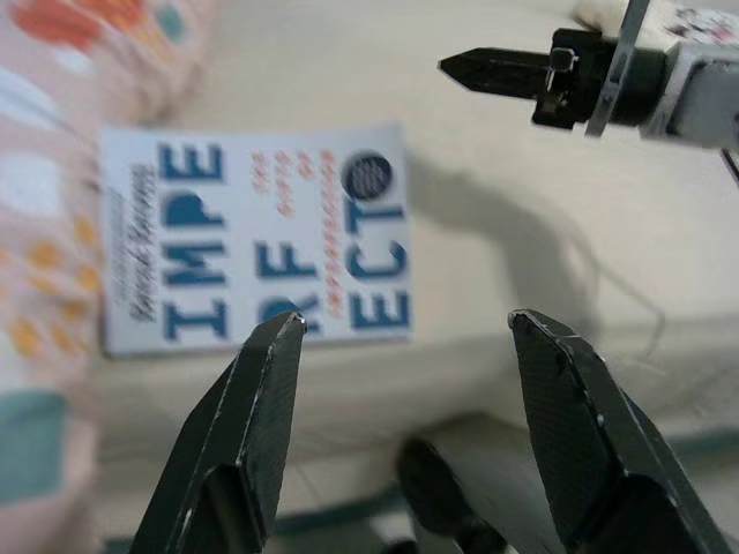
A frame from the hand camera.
Q: What is the depth value of pixel (x=7, y=251)? No need to be exact.
A: 23 cm
Q: How much distance separates the camera from pixel (x=99, y=36)? No need to be exact.
A: 35 cm
Q: Ranking pixel (x=388, y=291) and pixel (x=226, y=425) by distance from the camera, which comes out farther?
A: Pixel (x=388, y=291)
